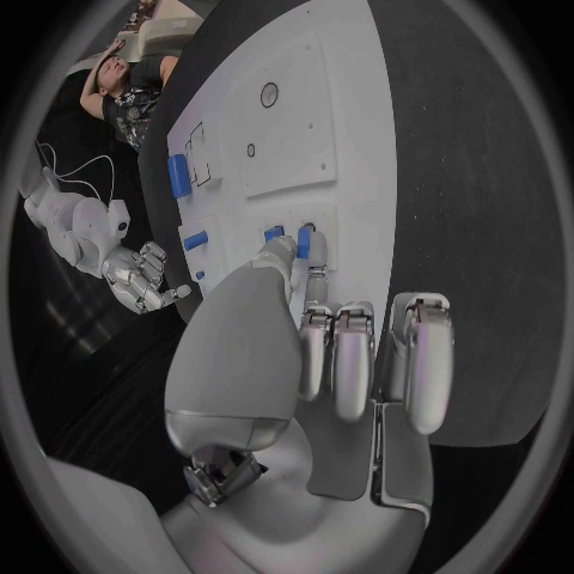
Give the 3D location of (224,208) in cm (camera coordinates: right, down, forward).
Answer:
(-9.6, -9.4, 21.6)

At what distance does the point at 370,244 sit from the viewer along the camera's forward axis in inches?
5.30

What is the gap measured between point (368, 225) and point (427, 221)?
0.176ft

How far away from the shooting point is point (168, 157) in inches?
10.31

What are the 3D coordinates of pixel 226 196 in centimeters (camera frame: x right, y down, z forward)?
(-8.9, -10.4, 20.5)

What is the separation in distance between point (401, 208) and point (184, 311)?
2.168ft

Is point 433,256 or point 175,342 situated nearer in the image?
point 433,256

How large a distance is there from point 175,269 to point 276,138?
478mm

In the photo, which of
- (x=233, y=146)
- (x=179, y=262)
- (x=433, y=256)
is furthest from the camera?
(x=179, y=262)

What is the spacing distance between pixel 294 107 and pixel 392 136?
0.285 ft

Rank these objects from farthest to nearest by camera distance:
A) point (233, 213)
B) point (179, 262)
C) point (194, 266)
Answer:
point (179, 262)
point (194, 266)
point (233, 213)

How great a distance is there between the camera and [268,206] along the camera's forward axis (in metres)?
0.176

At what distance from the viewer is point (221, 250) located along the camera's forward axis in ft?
0.801

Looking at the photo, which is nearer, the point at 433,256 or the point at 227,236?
the point at 433,256

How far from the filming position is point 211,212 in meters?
0.235

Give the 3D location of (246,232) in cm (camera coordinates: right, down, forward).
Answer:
(-5.5, -5.7, 19.9)

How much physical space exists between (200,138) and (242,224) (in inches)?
4.82

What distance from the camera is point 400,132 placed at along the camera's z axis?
0.089m

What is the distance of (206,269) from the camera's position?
0.282m

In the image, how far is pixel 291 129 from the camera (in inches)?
4.80

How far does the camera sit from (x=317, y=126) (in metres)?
0.110

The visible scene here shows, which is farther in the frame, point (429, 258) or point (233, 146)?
point (233, 146)

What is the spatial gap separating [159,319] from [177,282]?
1001mm
